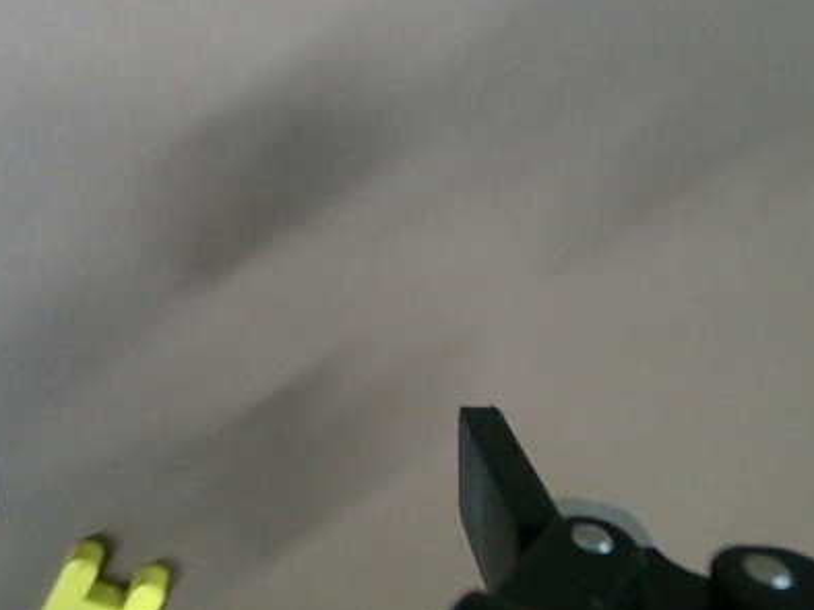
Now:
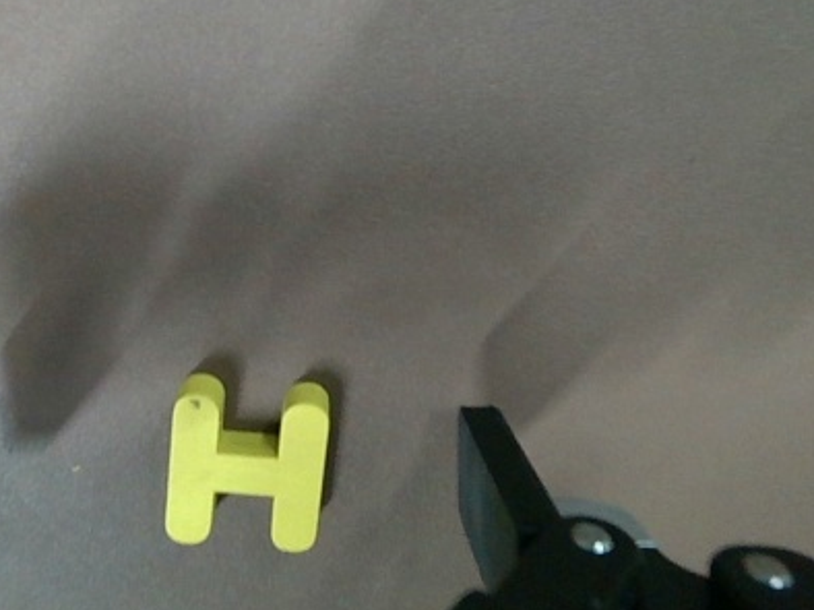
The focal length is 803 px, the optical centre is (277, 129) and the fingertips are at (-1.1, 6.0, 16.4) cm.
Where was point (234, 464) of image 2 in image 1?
[91, 609]
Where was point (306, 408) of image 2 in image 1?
[150, 588]
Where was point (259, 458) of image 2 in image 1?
[109, 609]
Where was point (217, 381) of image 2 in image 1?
[100, 548]
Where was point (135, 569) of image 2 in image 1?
out of view
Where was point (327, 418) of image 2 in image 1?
[162, 596]
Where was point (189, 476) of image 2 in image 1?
[59, 609]
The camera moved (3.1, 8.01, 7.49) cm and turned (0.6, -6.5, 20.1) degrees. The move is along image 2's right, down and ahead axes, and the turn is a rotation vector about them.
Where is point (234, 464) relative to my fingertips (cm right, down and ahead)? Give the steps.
Same point in image 1: (91, 609)
Lens distortion: small
Without the rotation = (91, 609) rotated by (-0.6, 6.5, -20.1) degrees = (358, 636)
Parallax in y = 636 − 464 = 172 px
Pixels from centre = 636 − 129 = 507 px
Depth = (focal length × move down − pixels from centre × move ahead) ÷ parallax = (803 × 8.01 − 507 × 7.49) ÷ 172 = (6432.03 − 3797.43) ÷ 172 = 2634.6 ÷ 172 = 15.3 cm
Right of the camera = (x − centre x) × depth ÷ focal length = (234 − 277) × 15.3 ÷ 803 = -0.8 cm
Down from the camera = (y − centre y) × depth ÷ focal length = (464 − 129) × 15.3 ÷ 803 = 6.4 cm
From the fingertips = (right, down, depth) − fingertips = (-0.8, 6.4, 15.3) − (-1.1, 6.0, 16.4) = (0.3, 0.4, -1.1) cm
Would closing now pinch that exact spot? yes
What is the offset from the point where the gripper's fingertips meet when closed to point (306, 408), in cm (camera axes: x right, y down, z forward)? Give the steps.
Same point in image 1: (150, 588)
Lens distortion: small
Without the rotation = (150, 588) rotated by (-0.6, 6.5, -20.1) degrees = (407, 599)
Parallax in y = 599 − 408 = 191 px
Pixels from centre = 599 − 129 = 470 px
Depth = (focal length × move down − pixels from centre × move ahead) ÷ parallax = (803 × 8.01 − 470 × 7.49) ÷ 191 = (6432.03 − 3520.3) ÷ 191 = 2911.73 ÷ 191 = 15.2 cm
Right of the camera = (x − centre x) × depth ÷ focal length = (306 − 277) × 15.2 ÷ 803 = 0.5 cm
Down from the camera = (y − centre y) × depth ÷ focal length = (408 − 129) × 15.2 ÷ 803 = 5.3 cm
From the fingertips = (right, down, depth) − fingertips = (0.5, 5.3, 15.2) − (-1.1, 6.0, 16.4) = (1.6, -0.7, -1.2) cm
Would closing now pinch that exact spot? yes
